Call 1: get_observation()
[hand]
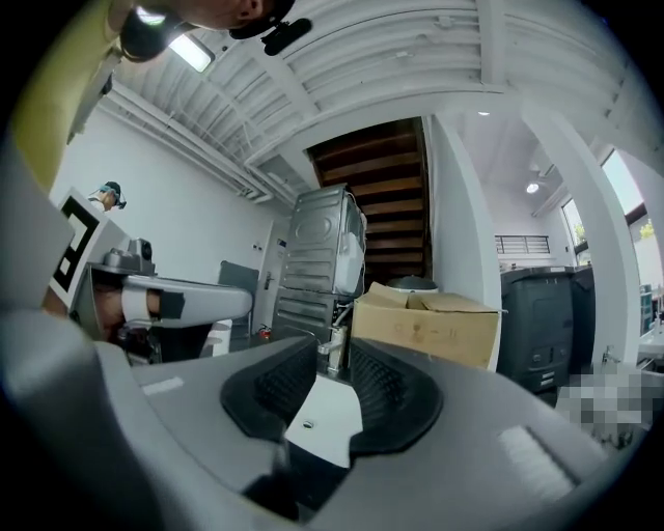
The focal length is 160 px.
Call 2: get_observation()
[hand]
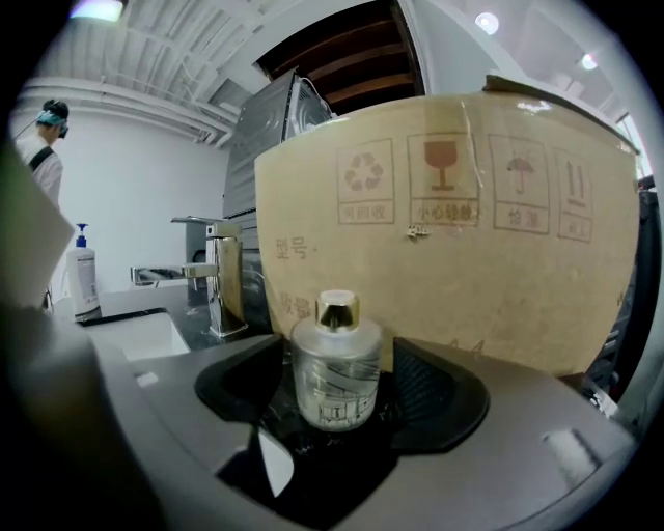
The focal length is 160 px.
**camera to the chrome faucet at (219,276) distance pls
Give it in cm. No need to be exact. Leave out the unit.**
19

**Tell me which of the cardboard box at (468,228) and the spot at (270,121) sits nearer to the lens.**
cardboard box at (468,228)

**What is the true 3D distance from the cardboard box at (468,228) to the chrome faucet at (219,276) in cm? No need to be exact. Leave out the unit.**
28

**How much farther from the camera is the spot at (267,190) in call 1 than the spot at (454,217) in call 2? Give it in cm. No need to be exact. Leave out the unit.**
204

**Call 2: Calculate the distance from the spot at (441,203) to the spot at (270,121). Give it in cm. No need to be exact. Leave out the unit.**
85

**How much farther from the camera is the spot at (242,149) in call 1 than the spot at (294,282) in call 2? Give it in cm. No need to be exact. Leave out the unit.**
152

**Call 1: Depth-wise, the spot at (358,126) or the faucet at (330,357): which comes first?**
faucet at (330,357)

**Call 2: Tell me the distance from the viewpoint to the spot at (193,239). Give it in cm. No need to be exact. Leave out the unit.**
146

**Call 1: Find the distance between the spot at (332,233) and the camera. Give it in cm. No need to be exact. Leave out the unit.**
105

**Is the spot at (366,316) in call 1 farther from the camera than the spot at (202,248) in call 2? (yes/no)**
no

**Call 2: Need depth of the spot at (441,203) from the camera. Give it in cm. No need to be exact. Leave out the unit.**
9

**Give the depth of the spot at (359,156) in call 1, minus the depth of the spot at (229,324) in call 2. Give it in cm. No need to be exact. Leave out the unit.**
134

